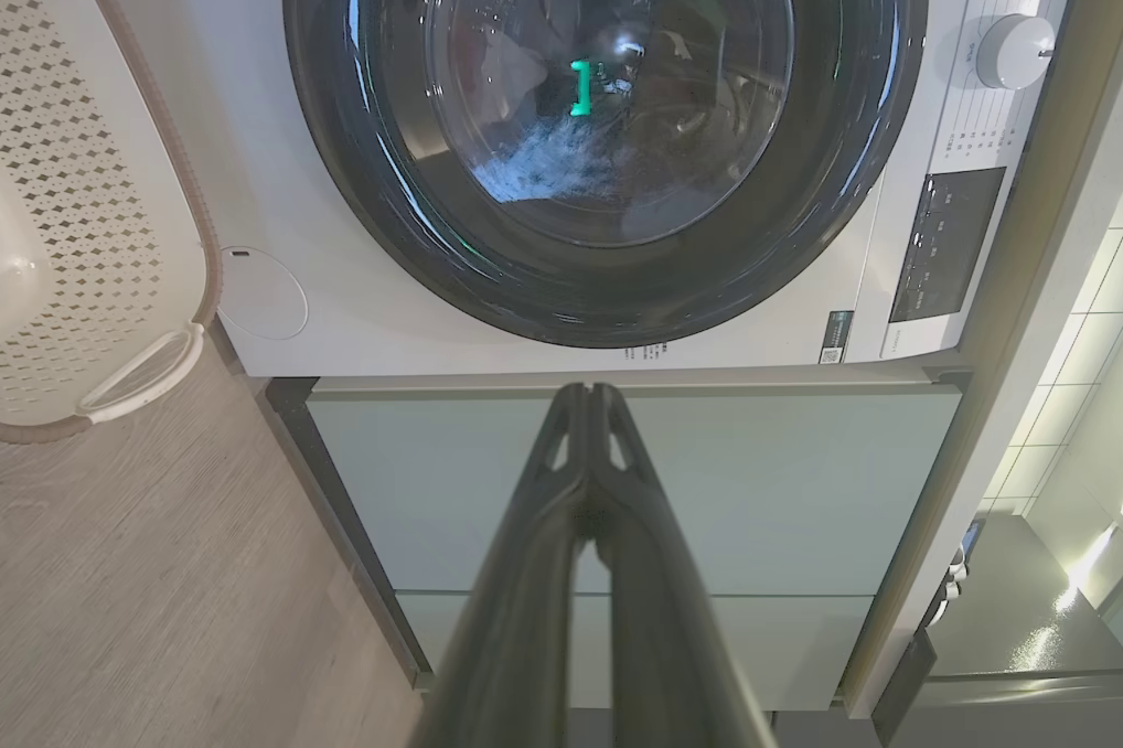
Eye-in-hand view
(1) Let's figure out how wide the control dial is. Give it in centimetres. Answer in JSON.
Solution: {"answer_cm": 6.1}
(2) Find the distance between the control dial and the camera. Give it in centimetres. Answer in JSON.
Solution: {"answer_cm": 42.9}
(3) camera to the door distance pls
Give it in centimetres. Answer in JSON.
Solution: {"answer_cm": 51.6}
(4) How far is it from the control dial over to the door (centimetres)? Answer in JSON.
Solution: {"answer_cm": 39.4}
